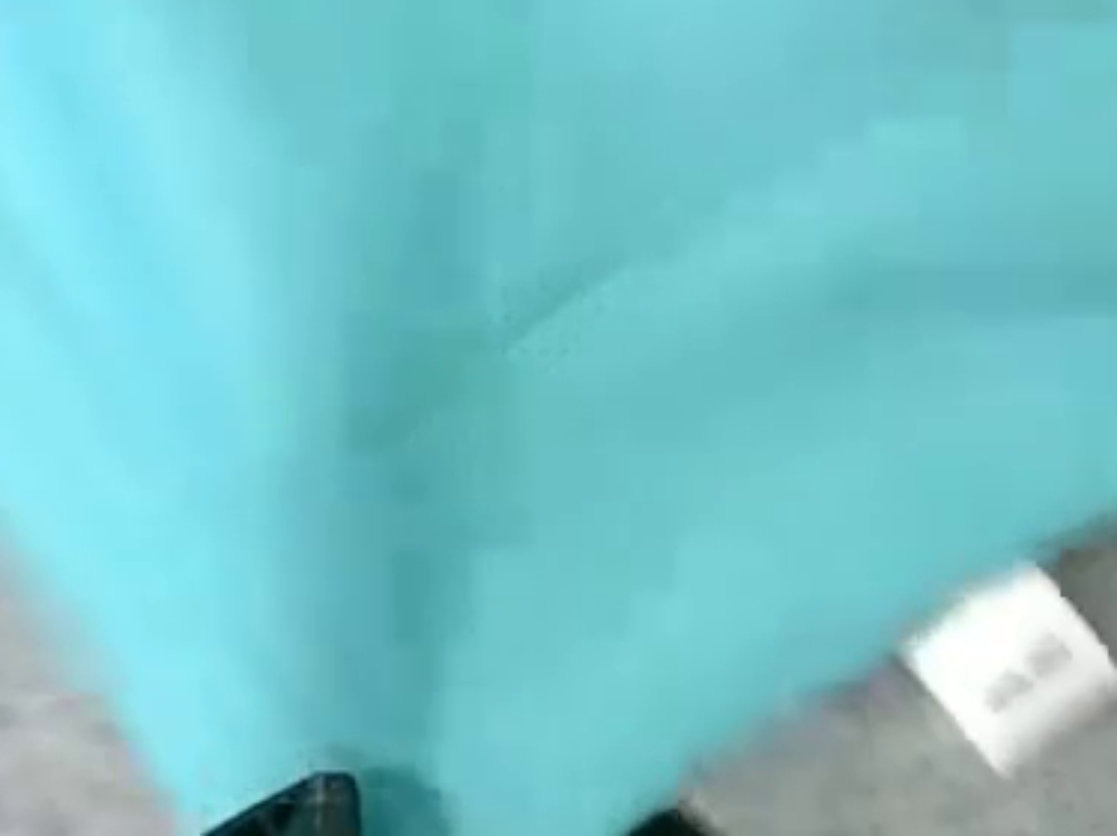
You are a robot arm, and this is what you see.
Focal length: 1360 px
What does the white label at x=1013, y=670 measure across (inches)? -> about 0.6 in
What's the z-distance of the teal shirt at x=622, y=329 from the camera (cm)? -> about 12.4 cm
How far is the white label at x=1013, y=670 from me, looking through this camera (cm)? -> about 13.2 cm
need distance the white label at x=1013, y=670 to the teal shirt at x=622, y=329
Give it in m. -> about 0.051 m
